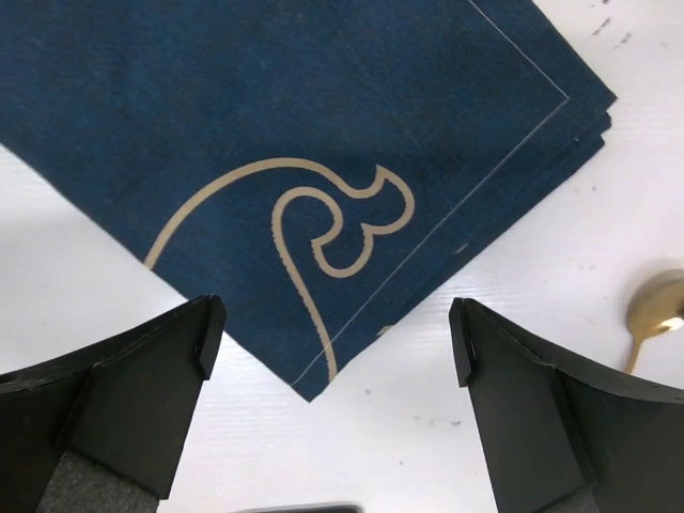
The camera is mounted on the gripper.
Query: Is pixel (x=431, y=408) in excess of 200 mm from the lens?
Result: Yes
Query: Which would the camera see as farther away: pixel (x=484, y=410) or pixel (x=216, y=283)? Reply in plain English.
Result: Pixel (x=216, y=283) is farther.
Query: Which of the two, the gold spoon bowl near (x=654, y=308) or pixel (x=255, y=88), is further from the camera? Reply in plain English.
Result: That would be the gold spoon bowl near (x=654, y=308).
Query: Next: depth of pixel (x=452, y=422) minus depth of pixel (x=606, y=20). (Unit: mm) Reply in plain English.
Result: The gap is 68 mm.
